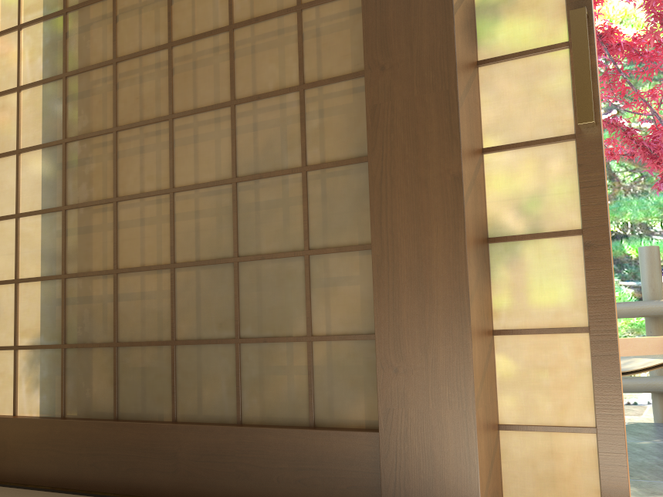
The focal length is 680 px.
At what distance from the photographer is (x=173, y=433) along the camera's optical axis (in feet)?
6.99

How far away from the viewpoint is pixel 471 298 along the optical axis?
1.68 meters

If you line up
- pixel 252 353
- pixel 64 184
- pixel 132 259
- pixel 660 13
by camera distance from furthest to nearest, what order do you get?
pixel 660 13
pixel 64 184
pixel 132 259
pixel 252 353

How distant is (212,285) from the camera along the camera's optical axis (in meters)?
2.17

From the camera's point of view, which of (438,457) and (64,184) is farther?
(64,184)

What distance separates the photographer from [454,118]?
1724 mm

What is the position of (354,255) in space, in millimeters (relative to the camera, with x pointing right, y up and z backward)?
(66, -19, -1933)

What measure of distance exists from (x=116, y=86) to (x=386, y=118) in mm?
1123

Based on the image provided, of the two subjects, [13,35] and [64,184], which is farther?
[13,35]

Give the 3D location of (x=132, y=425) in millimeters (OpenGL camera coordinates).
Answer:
(-641, -571, -2212)

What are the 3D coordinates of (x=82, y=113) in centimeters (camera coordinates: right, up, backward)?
(-90, 49, -252)

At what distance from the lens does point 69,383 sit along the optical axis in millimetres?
2433

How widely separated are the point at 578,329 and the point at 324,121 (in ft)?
3.01

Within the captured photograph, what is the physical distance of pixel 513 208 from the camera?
1.84 metres

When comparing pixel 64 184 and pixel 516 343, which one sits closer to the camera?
pixel 516 343

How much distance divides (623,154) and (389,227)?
13.6 ft

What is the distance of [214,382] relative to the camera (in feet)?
6.99

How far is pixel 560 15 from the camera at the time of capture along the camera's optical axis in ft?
5.97

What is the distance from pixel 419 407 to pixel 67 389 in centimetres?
137

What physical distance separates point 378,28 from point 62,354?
157cm

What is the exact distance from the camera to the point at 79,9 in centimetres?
257

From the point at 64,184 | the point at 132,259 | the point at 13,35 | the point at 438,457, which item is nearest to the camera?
the point at 438,457

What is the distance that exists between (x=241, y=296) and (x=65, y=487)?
37.1 inches
